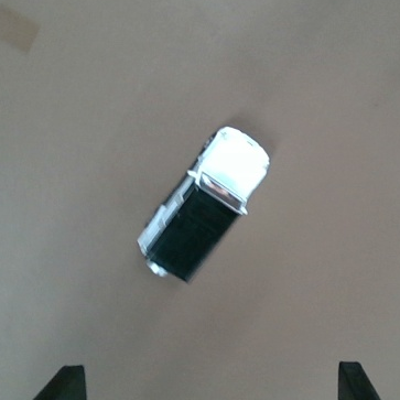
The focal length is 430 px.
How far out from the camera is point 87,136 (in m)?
0.35

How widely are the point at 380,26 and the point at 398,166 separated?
0.410 ft

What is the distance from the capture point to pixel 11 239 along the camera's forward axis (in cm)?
37.2

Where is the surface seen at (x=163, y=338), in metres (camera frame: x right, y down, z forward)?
(-0.034, 0.133, 0.411)

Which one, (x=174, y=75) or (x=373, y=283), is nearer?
(x=174, y=75)

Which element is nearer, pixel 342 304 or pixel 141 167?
pixel 141 167

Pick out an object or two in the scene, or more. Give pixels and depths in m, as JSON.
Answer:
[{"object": "white jeep toy", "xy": [205, 203], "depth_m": 0.339}]

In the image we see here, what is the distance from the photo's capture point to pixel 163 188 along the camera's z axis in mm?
371

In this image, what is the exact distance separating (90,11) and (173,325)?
0.28 meters

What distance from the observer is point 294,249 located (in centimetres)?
39.7

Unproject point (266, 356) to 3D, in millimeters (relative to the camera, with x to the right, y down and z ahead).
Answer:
(68, 160, 427)

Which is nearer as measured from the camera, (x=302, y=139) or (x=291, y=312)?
(x=302, y=139)

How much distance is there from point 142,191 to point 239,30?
15.3 centimetres

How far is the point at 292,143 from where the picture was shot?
36.9cm

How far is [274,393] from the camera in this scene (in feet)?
1.45

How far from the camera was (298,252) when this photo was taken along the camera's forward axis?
39.8cm

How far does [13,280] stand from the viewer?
1.253 feet

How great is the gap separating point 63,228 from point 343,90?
26.6 cm
